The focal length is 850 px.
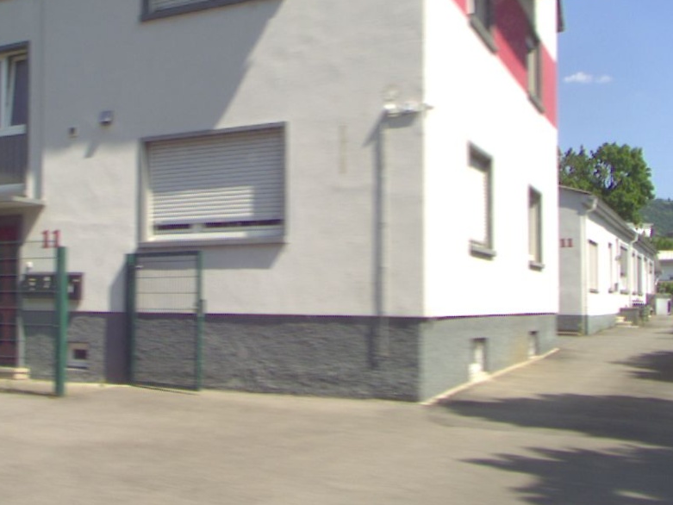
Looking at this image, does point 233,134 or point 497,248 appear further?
point 497,248

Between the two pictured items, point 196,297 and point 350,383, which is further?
point 196,297

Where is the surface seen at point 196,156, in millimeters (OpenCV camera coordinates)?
(-1859, -1237, 11180)

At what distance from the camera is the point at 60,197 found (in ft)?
38.9

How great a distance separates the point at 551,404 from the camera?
1041 centimetres

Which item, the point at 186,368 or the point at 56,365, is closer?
the point at 186,368

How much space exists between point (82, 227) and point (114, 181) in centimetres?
83

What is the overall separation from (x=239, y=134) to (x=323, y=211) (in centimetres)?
158

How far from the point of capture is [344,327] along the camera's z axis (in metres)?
10.2

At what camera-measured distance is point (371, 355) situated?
1006 cm

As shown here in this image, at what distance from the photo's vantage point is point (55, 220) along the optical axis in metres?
11.8

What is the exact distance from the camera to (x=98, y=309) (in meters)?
11.5

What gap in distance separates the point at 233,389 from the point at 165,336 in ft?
3.90

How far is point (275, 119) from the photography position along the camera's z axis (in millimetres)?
10655

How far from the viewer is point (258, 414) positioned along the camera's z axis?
898cm

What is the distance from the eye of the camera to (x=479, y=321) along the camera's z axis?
12.4m

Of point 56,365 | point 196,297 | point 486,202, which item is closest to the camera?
point 196,297

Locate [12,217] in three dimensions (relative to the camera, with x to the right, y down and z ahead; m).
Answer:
(-4.83, -0.51, 12.08)

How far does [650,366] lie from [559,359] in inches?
64.7

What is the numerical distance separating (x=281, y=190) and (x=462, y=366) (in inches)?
126

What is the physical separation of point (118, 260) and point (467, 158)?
193 inches

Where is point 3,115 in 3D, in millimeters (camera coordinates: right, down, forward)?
(-5173, -2066, 12546)

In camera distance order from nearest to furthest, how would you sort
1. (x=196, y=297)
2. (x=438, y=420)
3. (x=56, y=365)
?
(x=438, y=420) < (x=196, y=297) < (x=56, y=365)
